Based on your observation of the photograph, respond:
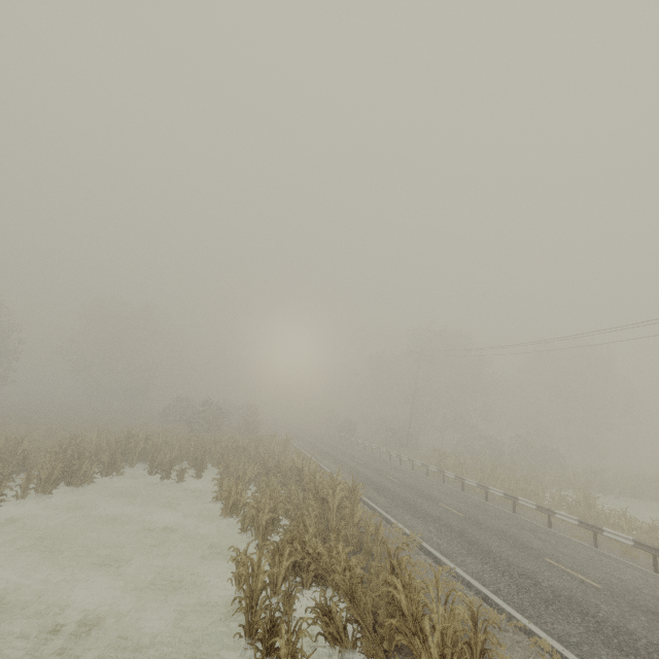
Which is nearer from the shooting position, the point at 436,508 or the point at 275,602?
the point at 275,602

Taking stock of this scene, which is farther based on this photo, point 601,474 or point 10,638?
point 601,474

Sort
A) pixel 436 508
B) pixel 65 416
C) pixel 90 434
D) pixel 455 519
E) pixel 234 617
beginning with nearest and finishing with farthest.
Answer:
pixel 234 617, pixel 455 519, pixel 436 508, pixel 90 434, pixel 65 416

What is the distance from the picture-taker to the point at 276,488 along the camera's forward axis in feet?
46.2

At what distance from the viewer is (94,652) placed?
673cm

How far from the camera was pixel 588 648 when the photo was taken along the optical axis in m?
6.91

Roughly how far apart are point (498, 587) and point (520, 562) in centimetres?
218

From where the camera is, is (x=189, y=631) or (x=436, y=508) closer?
(x=189, y=631)

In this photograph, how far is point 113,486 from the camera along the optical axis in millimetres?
16609

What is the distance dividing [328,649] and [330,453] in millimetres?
22232

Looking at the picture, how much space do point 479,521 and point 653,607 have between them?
20.0 feet

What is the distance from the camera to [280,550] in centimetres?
931

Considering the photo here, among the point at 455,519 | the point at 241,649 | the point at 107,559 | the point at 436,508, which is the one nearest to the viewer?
the point at 241,649

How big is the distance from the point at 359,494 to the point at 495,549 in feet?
16.9

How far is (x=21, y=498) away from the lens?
42.4 feet

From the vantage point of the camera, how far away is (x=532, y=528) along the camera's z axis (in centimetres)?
1433

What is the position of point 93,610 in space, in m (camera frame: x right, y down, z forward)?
(-5.70, 6.77, 7.95)

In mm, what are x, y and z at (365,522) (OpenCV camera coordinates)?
(1182, 6422, 10961)

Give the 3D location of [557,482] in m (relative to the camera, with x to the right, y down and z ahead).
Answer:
(18.00, 12.07, 26.00)
